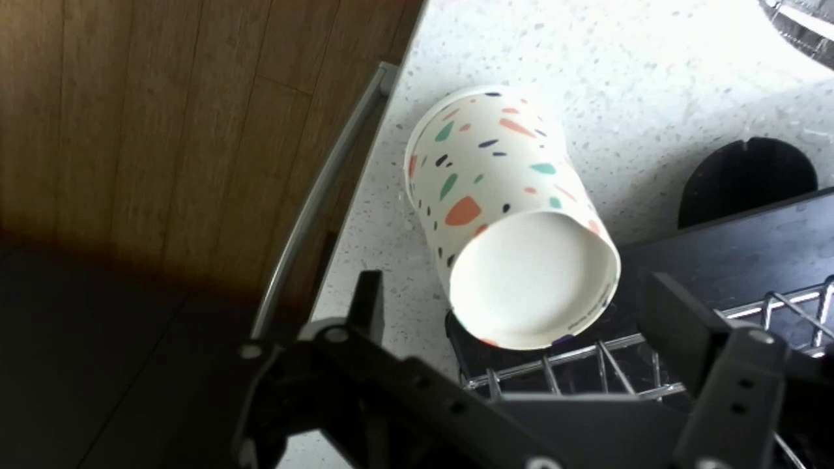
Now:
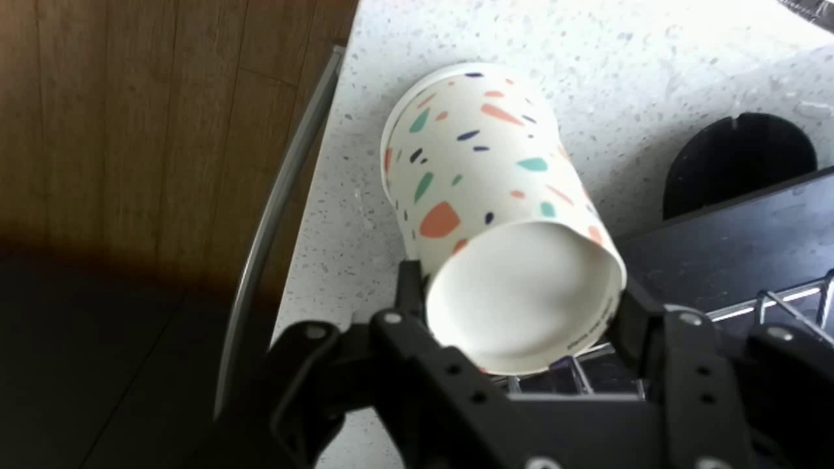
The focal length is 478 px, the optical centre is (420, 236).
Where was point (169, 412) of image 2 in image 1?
[171, 410]
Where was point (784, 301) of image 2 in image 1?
[790, 302]
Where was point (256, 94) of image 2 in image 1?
[271, 102]
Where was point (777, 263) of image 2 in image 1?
[780, 272]
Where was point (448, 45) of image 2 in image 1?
[493, 67]
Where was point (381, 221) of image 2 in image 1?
[420, 223]
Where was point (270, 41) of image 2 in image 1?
[287, 51]
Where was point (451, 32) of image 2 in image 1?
[497, 56]
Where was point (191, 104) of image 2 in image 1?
[207, 108]
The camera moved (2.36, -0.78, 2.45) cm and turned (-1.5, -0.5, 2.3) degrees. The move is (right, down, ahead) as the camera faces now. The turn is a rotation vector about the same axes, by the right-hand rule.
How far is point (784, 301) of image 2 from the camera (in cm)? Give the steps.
In image 1: (790, 302)
Lens distortion: small
With the camera's turn undone = (790, 302) rotated by (1.5, 0.5, -2.3) degrees = (798, 275)
Disparity in y = 275 - 301 = -26 px
Pixels from centre = 275 - 236 = 39 px
Depth = (focal length × move down - pixels from centre × move ahead) / disparity = (478 × (-0.78) - 39 × 2.45) / (-26) = (-372.84 - 95.55) / (-26) = -468.39 / (-26) = 18.0 cm
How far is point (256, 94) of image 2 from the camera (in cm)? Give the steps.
In image 1: (271, 102)
Lens distortion: small
With the camera's turn undone = (271, 102) rotated by (1.5, 0.5, -2.3) degrees = (269, 95)
Disparity in x = 269 - 256 = 13 px
Pixels from centre = 269 - 420 = -151 px
Depth = (focal length × move right - pixels from centre × move ahead) / disparity = (478 × 2.36 - (-151) × 2.45) / 13 = (1128.08 - (-369.95)) / 13 = 1498.03 / 13 = 115.2 cm
